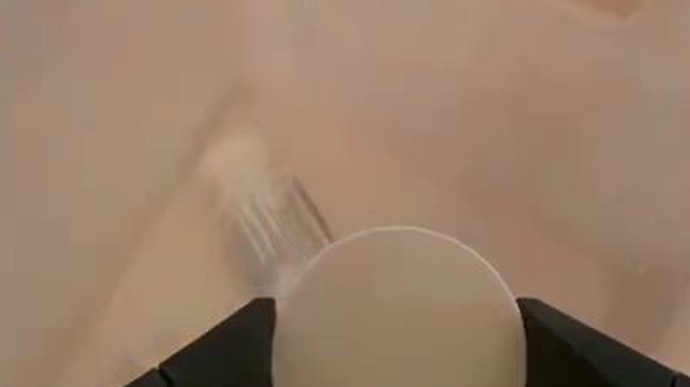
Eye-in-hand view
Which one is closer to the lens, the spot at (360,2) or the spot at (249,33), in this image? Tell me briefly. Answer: The closer one is the spot at (360,2).
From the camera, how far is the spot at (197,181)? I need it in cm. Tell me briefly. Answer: I'd say 32.9 cm.
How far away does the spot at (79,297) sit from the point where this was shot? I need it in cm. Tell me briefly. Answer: Roughly 30.5 cm.
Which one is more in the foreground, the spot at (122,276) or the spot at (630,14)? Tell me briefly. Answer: That's the spot at (630,14).
